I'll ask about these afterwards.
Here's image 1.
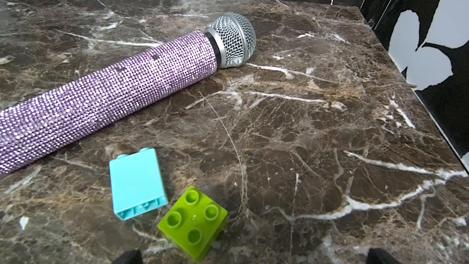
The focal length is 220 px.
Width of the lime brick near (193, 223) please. around 0.034 metres
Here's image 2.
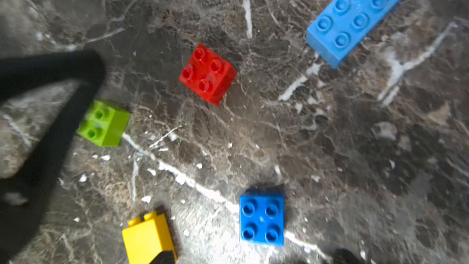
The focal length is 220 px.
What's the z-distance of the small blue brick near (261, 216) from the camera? around 0.159 metres
